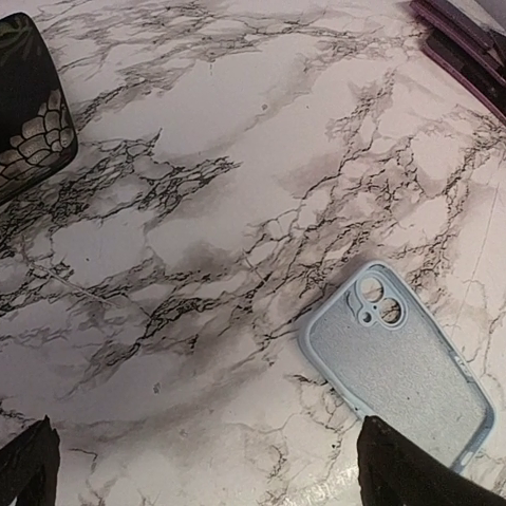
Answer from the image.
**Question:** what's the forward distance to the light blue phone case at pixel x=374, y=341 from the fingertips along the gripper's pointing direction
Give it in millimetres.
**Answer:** 91

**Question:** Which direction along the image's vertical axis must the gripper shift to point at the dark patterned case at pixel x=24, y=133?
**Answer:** up

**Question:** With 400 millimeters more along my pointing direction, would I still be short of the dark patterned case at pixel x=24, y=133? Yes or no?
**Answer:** no

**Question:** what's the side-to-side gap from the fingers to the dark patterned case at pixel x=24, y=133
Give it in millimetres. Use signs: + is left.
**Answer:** 123

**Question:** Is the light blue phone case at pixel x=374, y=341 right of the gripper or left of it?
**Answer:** right

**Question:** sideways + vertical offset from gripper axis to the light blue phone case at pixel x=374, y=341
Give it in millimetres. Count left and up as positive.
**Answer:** (-99, -36)

